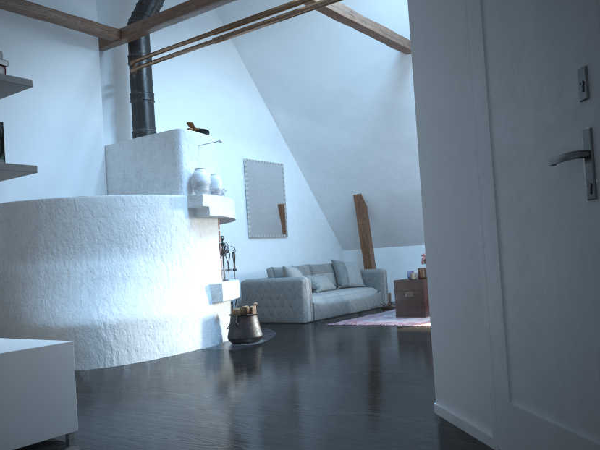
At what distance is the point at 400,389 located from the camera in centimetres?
403

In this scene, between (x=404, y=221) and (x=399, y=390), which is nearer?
(x=399, y=390)

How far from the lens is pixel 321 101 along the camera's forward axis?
9.78 metres

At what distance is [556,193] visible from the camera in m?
2.17

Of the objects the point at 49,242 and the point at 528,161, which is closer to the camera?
the point at 528,161

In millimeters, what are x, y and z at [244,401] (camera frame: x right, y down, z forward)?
(-342, 1096, 3954)

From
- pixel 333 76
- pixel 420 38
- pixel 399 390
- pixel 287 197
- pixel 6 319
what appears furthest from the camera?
pixel 287 197

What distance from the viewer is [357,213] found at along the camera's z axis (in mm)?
10800

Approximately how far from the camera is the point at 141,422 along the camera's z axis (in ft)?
11.7

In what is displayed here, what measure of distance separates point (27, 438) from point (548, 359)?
2.42 meters

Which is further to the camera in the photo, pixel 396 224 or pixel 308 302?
pixel 396 224

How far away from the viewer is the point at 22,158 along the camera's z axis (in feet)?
21.3

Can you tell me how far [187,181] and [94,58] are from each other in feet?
6.46

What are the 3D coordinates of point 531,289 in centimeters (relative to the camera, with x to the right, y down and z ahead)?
(84, 24, 236)

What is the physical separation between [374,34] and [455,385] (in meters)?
5.61

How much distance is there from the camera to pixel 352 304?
9.44 meters

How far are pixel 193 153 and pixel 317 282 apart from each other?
338 cm

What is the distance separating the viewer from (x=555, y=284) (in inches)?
86.8

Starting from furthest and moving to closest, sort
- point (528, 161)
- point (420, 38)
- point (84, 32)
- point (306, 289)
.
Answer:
point (306, 289), point (84, 32), point (420, 38), point (528, 161)

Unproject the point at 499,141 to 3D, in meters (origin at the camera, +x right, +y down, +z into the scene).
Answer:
(0.78, -0.33, 2.56)

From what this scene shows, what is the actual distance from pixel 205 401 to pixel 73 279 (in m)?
2.53

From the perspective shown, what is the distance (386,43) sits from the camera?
819 centimetres

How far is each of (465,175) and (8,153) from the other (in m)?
5.08
